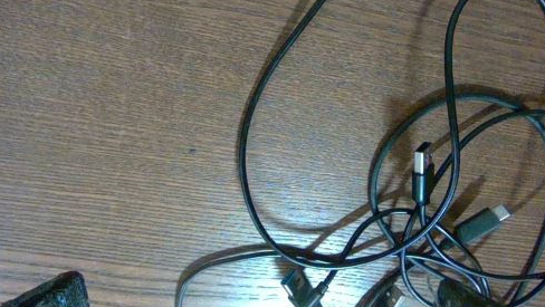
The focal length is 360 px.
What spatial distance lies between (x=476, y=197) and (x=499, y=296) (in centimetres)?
8.2

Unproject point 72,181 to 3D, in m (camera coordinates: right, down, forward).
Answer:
(-0.103, 0.014, 0.182)

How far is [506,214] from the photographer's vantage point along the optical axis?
21.8cm

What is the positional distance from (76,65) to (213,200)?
95mm

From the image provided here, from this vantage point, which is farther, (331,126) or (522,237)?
(522,237)

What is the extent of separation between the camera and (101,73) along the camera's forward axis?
171 mm

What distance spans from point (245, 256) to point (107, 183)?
0.085 meters

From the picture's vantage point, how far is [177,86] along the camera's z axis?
178 millimetres

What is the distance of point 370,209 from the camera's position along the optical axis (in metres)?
0.215

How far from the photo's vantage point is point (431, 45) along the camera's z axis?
194mm

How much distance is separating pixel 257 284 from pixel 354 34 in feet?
0.497

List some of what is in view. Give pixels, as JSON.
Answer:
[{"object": "cables", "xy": [434, 226]}]

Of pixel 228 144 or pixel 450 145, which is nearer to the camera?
pixel 228 144

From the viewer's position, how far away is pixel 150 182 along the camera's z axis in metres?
0.189

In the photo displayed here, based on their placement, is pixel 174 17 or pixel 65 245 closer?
pixel 174 17

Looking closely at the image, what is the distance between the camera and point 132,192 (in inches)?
7.42

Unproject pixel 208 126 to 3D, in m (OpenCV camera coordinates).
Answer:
(-0.033, -0.014, 0.186)

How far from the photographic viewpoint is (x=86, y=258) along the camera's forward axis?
19.5 cm
